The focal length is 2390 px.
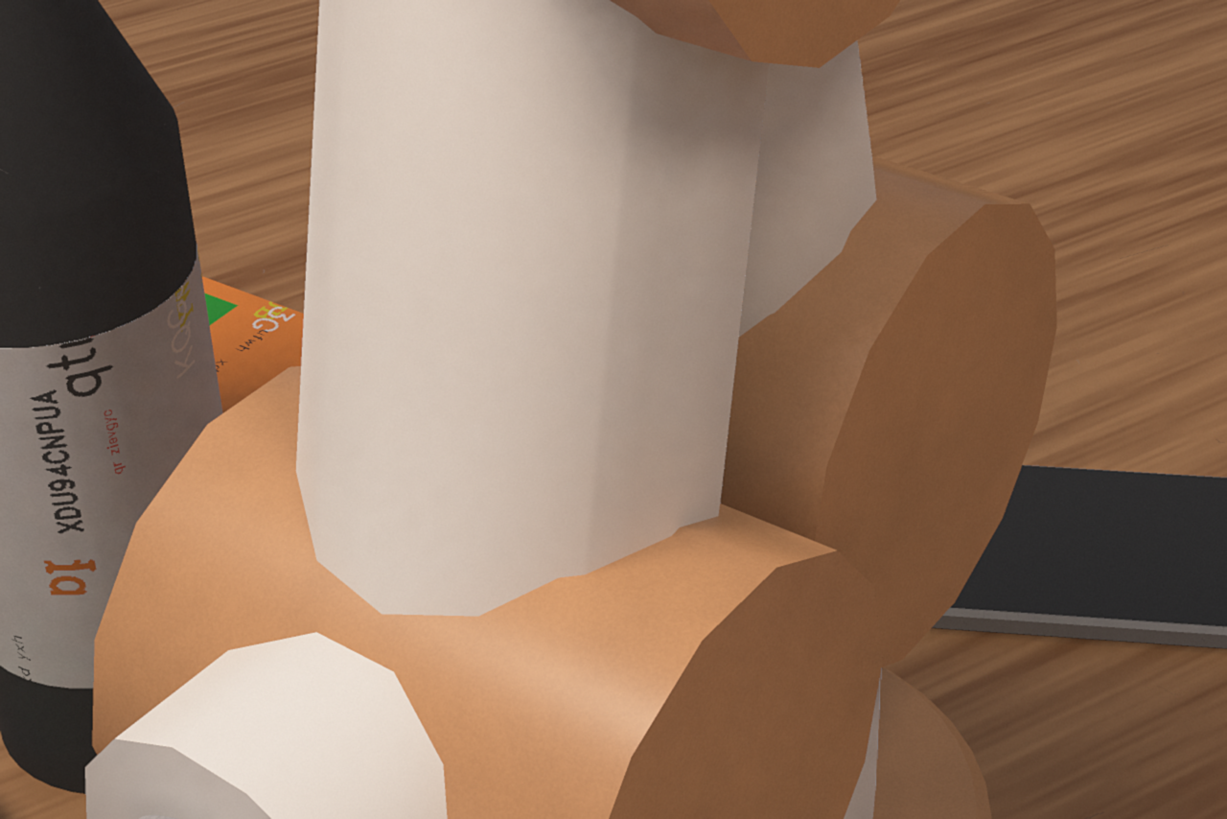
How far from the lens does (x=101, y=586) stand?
2.043 feet

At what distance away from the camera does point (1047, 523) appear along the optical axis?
2.424ft

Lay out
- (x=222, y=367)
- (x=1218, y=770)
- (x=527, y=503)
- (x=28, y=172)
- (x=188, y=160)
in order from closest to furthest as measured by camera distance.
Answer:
1. (x=527, y=503)
2. (x=28, y=172)
3. (x=1218, y=770)
4. (x=222, y=367)
5. (x=188, y=160)

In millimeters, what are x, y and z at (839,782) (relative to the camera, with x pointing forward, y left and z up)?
(481, -45, -75)

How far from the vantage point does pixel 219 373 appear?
71.4 cm

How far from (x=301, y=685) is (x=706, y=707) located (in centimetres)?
7.1

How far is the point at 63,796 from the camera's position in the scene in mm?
666

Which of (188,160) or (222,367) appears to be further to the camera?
(188,160)

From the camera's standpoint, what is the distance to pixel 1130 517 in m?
0.740

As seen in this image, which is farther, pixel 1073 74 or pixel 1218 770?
pixel 1073 74

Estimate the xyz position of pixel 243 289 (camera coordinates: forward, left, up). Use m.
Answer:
(0.878, 0.136, 0.044)

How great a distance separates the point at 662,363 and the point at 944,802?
230mm

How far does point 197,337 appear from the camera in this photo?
613mm

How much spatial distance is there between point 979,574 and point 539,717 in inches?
13.19

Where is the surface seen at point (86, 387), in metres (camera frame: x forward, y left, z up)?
(0.588, 0.130, 0.005)

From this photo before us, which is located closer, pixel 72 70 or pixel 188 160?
pixel 72 70

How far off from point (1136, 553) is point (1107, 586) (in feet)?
0.062

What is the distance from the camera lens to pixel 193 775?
1.346 ft

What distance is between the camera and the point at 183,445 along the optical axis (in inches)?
24.30

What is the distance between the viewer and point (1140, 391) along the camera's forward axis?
0.809 metres

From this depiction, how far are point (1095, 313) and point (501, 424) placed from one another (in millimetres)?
479

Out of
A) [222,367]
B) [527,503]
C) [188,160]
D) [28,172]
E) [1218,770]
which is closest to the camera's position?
[527,503]

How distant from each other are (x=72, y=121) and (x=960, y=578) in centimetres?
23.1
